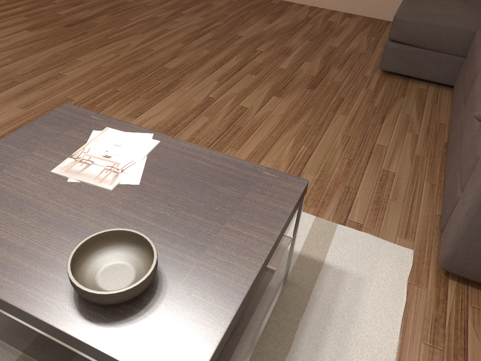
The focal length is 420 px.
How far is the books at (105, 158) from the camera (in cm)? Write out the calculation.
Endpoints: (52, 170), (140, 182)
True span ≈ 32.5 cm
Span in pixels = sqrt((140 - 52)^2 + (182 - 170)^2) = 89 px
Depth = focal length * true span / span in pixels = 420 * 32.5 / 89 = 153.4 cm
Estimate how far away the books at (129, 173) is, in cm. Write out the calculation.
Endpoints: (68, 178), (139, 182)
True span ≈ 26.6 cm
Span in pixels = sqrt((139 - 68)^2 + (182 - 178)^2) = 71 px
Depth = focal length * true span / span in pixels = 420 * 26.6 / 71 = 157.4 cm
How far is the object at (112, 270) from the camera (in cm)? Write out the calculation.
Endpoints: (67, 265), (157, 265)
True span ≈ 23.3 cm
Span in pixels = 157 - 67 = 90 px
Depth = focal length * true span / span in pixels = 420 * 23.3 / 90 = 108.7 cm
